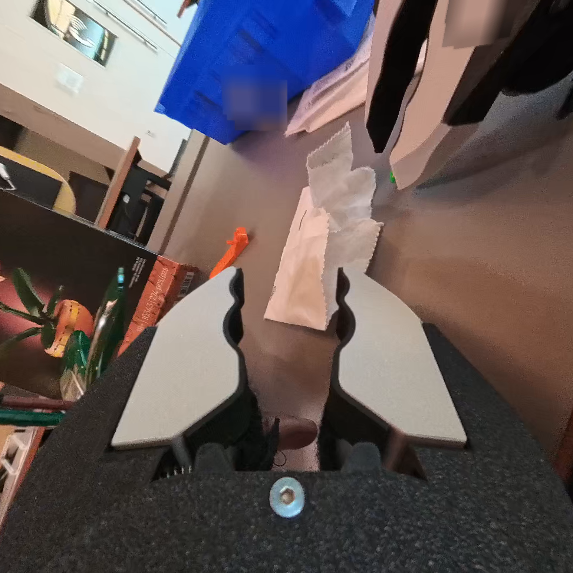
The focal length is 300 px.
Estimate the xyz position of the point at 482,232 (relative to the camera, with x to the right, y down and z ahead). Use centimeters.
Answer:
(8.4, -2.2, 12.7)

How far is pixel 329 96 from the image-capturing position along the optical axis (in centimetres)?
24.2

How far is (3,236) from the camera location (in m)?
0.31

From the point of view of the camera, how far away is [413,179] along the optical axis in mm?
140

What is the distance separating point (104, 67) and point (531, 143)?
16.897 ft

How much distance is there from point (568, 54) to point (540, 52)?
0.034 feet

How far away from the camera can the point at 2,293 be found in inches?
12.26

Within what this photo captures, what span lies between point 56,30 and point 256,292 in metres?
5.14

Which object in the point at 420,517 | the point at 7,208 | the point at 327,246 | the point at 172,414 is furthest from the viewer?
the point at 7,208

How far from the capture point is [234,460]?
13.8cm

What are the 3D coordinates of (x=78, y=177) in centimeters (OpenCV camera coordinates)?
(-156.5, -81.8, 227.9)

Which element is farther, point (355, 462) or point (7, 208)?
point (7, 208)

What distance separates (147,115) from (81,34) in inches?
39.92

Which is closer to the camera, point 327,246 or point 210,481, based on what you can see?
point 210,481

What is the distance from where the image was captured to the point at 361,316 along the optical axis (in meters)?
0.10

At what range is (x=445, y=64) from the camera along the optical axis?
98 mm

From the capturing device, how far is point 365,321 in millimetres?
93

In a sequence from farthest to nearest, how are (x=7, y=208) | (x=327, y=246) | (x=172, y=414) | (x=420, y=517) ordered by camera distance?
(x=7, y=208)
(x=327, y=246)
(x=172, y=414)
(x=420, y=517)

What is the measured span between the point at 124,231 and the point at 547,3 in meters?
1.85

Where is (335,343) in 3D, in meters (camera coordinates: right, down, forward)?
(0.028, 0.033, 0.169)

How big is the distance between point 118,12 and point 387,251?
5.40m

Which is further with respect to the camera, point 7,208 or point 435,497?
point 7,208

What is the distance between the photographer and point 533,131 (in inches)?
4.88
